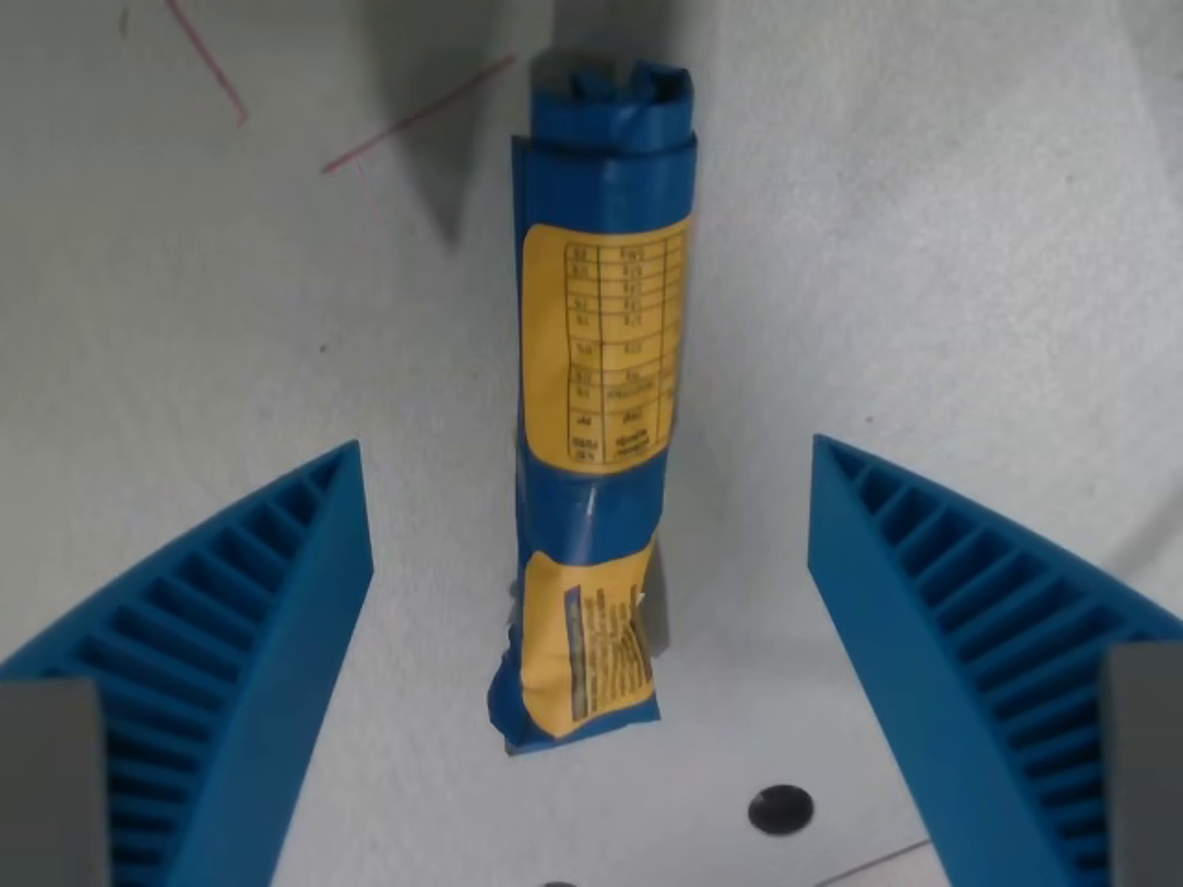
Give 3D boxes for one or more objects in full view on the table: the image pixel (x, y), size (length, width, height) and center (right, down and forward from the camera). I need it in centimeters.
1. blue rolled plastic wrapper: [603, 178]; [14.7, 3.6, 3.6]; [-0.2, -0.2, 23.9] cm

